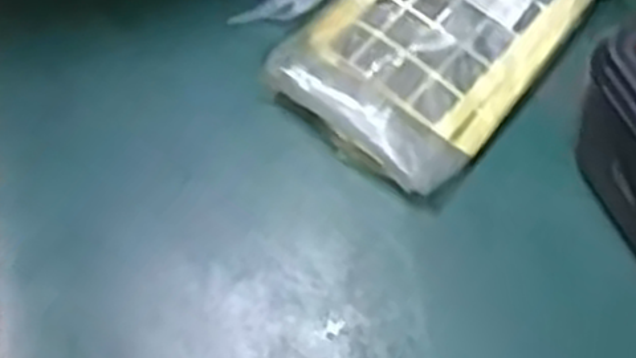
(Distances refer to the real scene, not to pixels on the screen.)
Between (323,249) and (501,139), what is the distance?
9.4cm

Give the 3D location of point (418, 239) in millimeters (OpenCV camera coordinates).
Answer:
(43, 26, 456)

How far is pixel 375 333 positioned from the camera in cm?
44.0

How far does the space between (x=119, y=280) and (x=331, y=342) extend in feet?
0.30

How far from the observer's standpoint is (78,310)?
448mm

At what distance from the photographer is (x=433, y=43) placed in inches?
18.35

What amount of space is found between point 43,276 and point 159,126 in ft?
0.27

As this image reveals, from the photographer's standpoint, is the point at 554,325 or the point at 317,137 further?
the point at 317,137

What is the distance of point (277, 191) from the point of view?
46.9 cm

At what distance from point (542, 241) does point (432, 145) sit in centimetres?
6.4

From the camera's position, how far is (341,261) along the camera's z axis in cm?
45.3

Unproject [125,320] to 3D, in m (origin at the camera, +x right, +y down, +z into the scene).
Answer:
(-0.078, 0.057, 0.446)

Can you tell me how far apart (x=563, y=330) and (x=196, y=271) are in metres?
0.15

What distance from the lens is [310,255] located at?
45.4 centimetres

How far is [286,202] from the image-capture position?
46.6 cm

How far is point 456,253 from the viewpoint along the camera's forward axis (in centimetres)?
45.3

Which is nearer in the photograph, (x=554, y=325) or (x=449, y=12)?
(x=554, y=325)

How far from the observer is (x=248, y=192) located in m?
0.47

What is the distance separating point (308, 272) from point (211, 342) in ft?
0.16

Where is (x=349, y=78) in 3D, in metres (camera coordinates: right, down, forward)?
(0.014, -0.044, 0.468)
